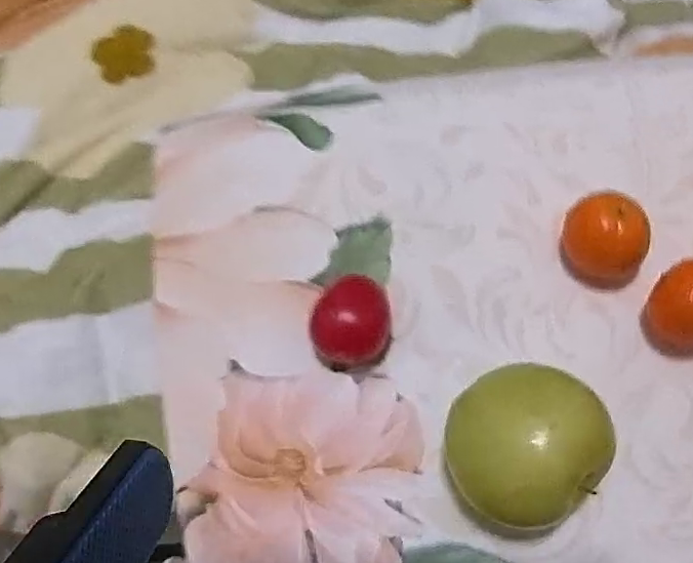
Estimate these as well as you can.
Range to the point at (185,26)? Tell me briefly. -> Approximately 59.8 centimetres.
Is the separation between the point at (506,155) and the camera under 60 centimetres? (yes/no) -> Yes.
What's nearer the camera in this picture, the point at (231,313) or the green apple at (531,443)? Answer in a sentence. -> The nearer one is the green apple at (531,443).
which one is more distant the point at (279,366) or the point at (65,450)
Tell me briefly. -> Farther: the point at (65,450)
